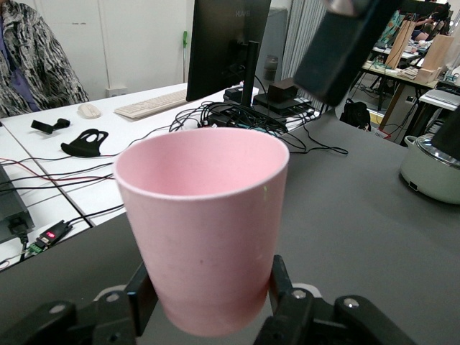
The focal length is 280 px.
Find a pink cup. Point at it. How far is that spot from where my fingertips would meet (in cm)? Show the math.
Where the fingertips would meet: pixel (214, 280), depth ≈ 16.4 cm
Pink cup: pixel (219, 277), depth ≈ 10.7 cm
Ahead = object depth − fingertip depth = 10.7 − 16.4 = -5.7 cm
Right of the fingertips ≈ 0.5 cm
Down from the fingertips ≈ -2.3 cm
Straight-line distance = √(ahead² + right² + down²) = √((-5.7)² + 0.5² + (-2.3)²) = 6.2 cm
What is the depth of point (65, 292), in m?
0.502
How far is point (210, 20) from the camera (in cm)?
84.0
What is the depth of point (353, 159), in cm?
104.3
